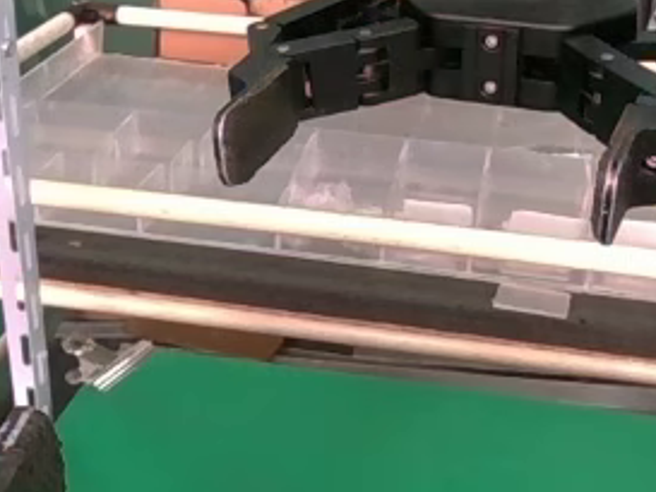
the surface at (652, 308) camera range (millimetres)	1075
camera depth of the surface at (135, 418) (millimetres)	809
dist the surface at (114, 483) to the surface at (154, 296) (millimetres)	384
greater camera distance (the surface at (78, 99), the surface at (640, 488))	surface at (78, 99)
